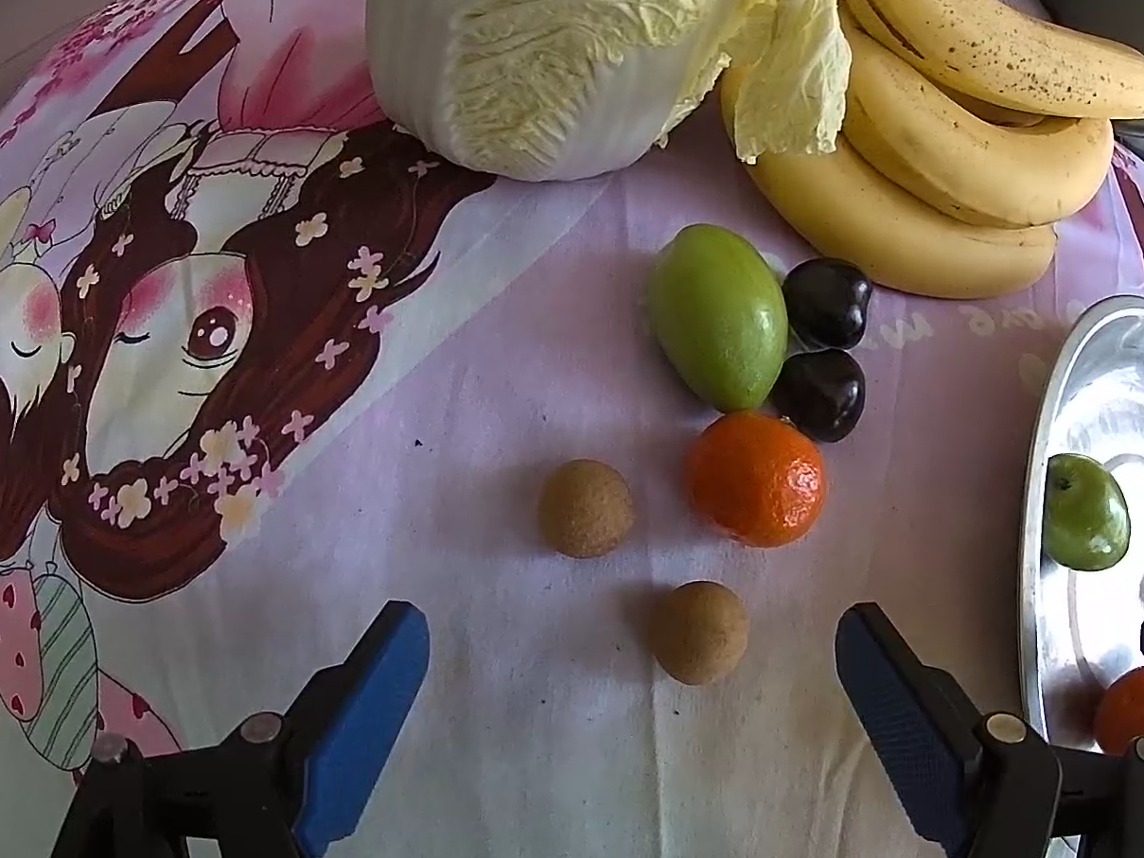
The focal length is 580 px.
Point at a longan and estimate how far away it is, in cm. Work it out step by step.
Position in the image: (698, 632)
Endpoints: (649, 633), (748, 633)
Apparent size = 748 - 649 = 99 px
Real size: about 2.5 cm
Depth = focal length * real size / apparent size = 580 * 2.5 / 99 = 14.6 cm
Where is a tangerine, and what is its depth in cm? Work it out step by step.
Position in the image: (755, 478)
Endpoints: (693, 439), (818, 516)
Apparent size = sqrt((818 - 693)^2 + (516 - 439)^2) = 147 px
Real size: about 3.8 cm
Depth = focal length * real size / apparent size = 580 * 3.8 / 147 = 15.0 cm
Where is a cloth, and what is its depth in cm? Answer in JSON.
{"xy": [460, 797], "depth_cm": 13.4}
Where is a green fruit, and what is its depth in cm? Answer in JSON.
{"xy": [720, 315], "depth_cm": 14.7}
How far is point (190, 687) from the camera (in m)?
0.129
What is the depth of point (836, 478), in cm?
17.1
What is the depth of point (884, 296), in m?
0.192
